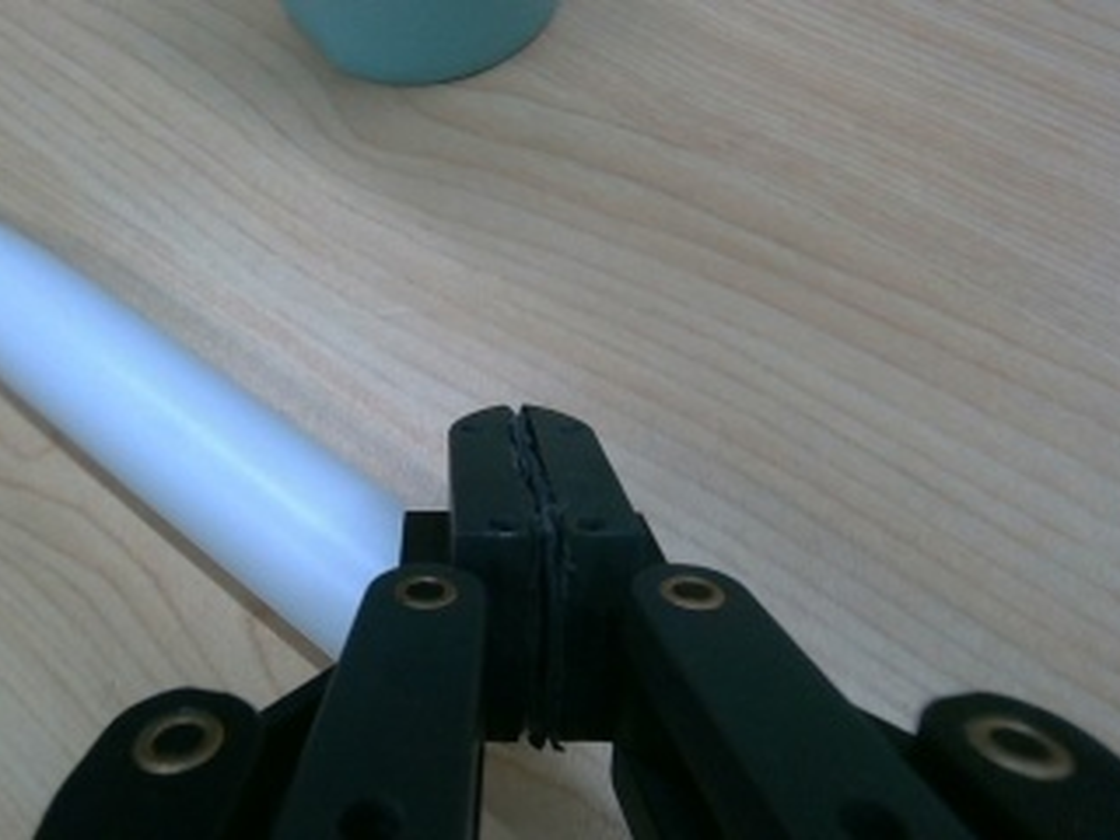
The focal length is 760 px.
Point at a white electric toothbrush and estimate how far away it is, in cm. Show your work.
Position in the image: (113, 404)
Endpoints: (4, 387), (90, 281)
Size in pixels = √((90 − 4)² + (387 − 281)²) = 136 px
Actual size ≈ 2.6 cm
Depth = focal length × actual size / size in pixels = 760 × 2.6 / 136 = 14.5 cm
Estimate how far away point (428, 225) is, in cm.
16.2
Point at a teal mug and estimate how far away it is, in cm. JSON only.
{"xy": [418, 36], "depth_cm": 16.7}
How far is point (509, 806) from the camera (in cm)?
11.4
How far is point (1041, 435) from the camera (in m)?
0.133
